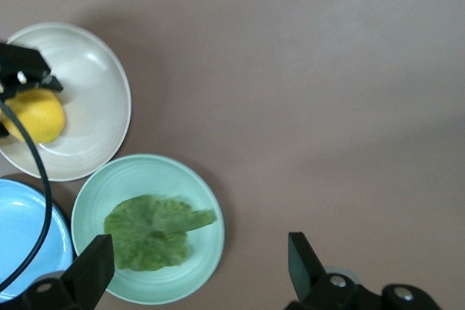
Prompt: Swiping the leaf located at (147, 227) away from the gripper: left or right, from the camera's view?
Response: left

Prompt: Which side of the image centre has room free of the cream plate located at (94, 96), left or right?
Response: right

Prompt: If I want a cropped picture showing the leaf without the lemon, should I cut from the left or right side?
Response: left

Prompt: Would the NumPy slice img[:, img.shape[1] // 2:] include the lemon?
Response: no

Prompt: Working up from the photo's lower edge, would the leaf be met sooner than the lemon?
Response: yes

